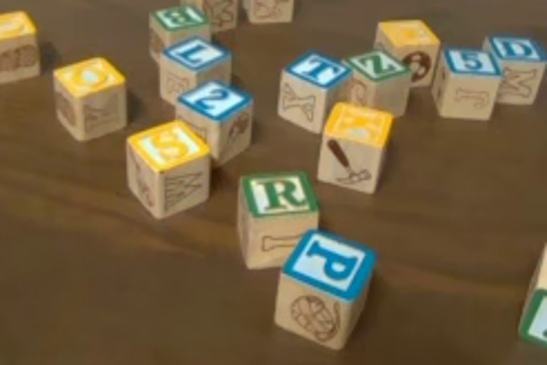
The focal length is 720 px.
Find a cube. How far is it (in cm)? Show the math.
Position in the image: (325, 272)
Edges: (305, 336), (341, 238)
Apparent size = sqrt((341 - 305)^2 + (336 - 238)^2) = 104 px
True size: about 4.1 cm
Distance from the camera = focal length * true size / apparent size = 720 * 4.1 / 104 = 28.4 cm
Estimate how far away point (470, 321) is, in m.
0.301
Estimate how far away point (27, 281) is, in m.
0.306
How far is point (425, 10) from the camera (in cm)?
54.5
